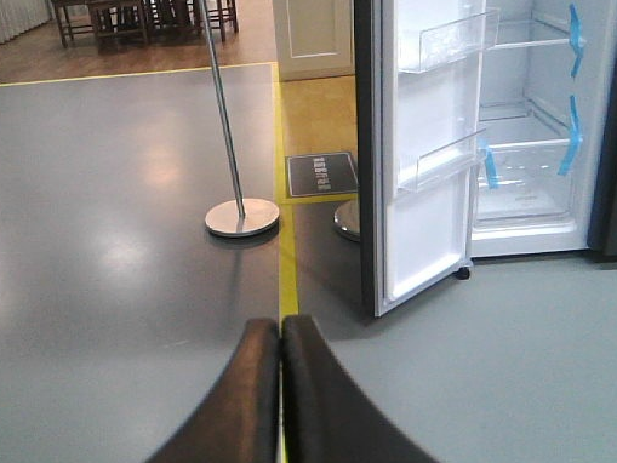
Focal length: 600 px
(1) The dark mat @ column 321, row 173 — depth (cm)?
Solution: Approx. 248.3 cm
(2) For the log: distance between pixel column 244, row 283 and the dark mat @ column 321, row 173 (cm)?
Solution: Approx. 83.2 cm
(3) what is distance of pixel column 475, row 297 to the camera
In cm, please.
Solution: Approx. 164.5 cm
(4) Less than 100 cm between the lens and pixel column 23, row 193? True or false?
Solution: False
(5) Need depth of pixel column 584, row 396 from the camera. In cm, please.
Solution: Approx. 131.4 cm
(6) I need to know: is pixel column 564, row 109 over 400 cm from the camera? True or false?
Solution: False
